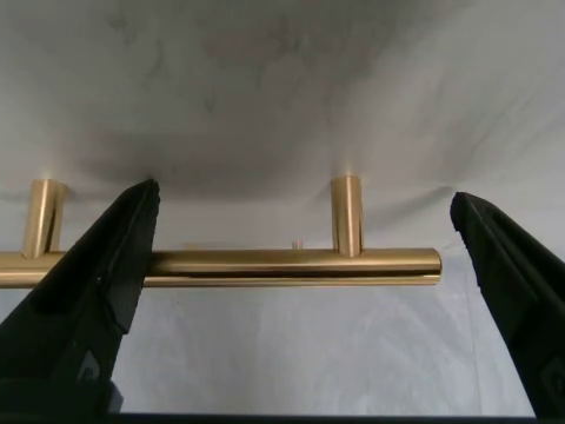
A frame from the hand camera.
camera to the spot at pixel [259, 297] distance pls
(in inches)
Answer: 21.1 in.
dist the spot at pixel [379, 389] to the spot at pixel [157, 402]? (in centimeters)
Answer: 29.4 cm.
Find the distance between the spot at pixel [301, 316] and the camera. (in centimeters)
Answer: 53.3 cm.
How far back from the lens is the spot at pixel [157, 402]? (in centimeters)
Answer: 51.1 cm.
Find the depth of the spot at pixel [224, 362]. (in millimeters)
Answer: 520 mm.
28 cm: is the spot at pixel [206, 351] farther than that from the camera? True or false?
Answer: True.
